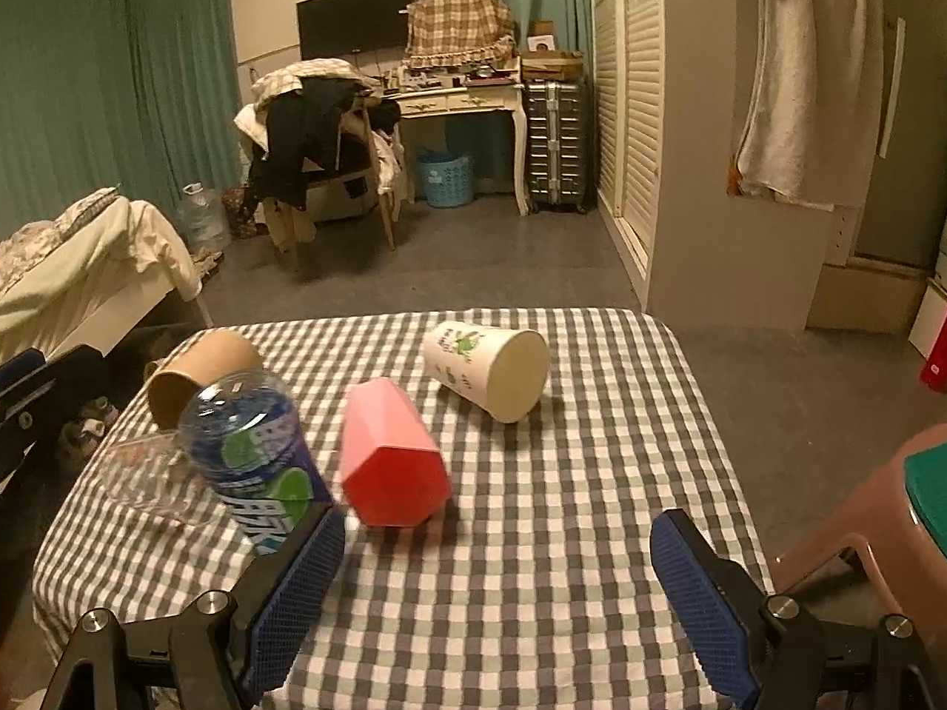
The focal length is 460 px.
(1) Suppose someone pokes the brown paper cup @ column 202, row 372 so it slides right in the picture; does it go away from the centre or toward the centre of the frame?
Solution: toward the centre
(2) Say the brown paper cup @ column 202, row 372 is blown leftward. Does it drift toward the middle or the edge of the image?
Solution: the edge
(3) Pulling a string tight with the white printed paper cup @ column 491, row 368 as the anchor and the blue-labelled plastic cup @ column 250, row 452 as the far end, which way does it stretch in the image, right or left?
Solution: left
